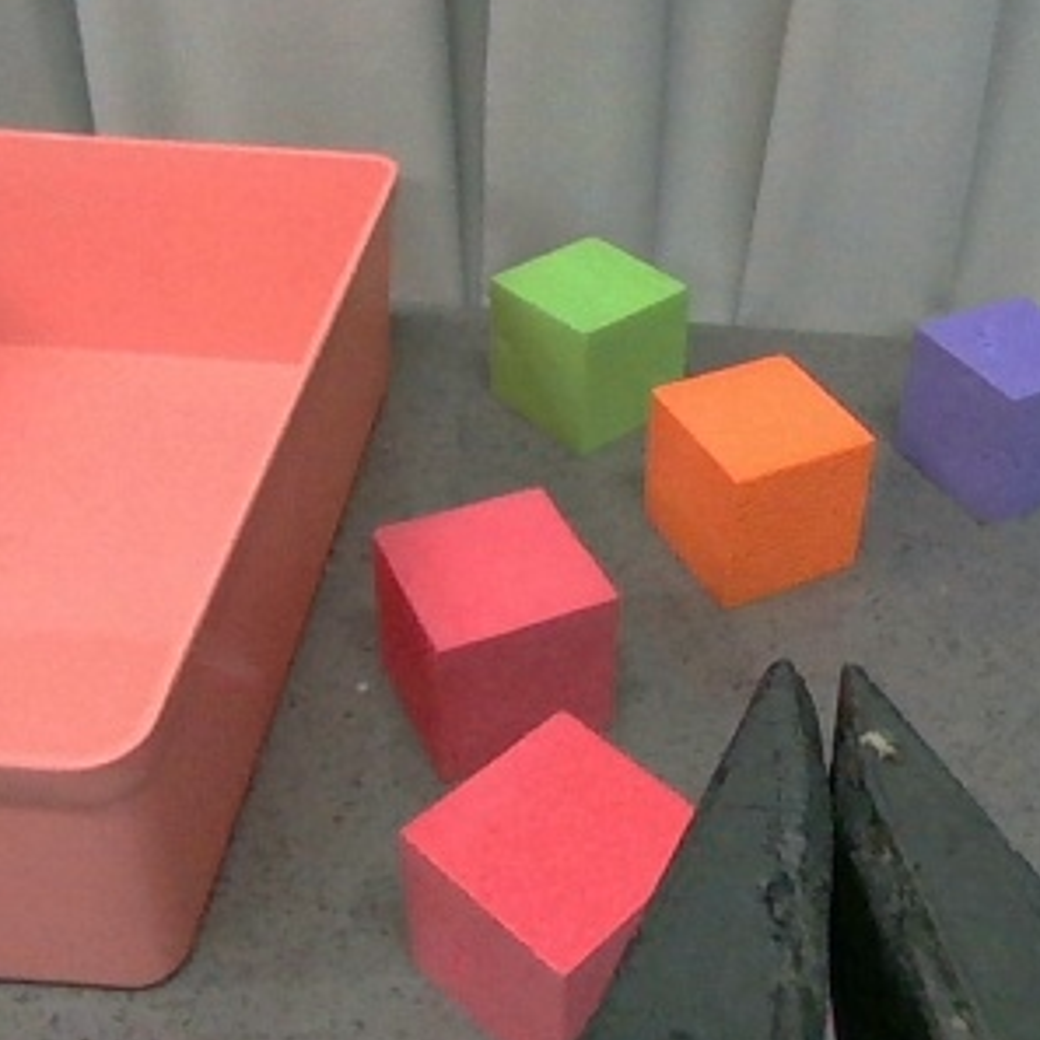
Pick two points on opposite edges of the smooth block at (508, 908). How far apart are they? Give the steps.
Physical size: about 7.8 cm
Opposite edges: (447, 992), (620, 755)
Size in pixels = sqrt((620 - 447)^2 + (992 - 755)^2) = 293 px
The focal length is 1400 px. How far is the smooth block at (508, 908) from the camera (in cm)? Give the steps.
Distance from the camera = focal length * physical size / size in pixels = 1400 * 7.8 / 293 = 37.3 cm
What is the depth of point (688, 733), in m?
0.462
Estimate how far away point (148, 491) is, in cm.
54.7
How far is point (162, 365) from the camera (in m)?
0.618
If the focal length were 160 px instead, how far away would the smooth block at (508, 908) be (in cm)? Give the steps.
Distance from the camera = focal length * physical size / size in pixels = 160 * 7.8 / 293 = 4.3 cm
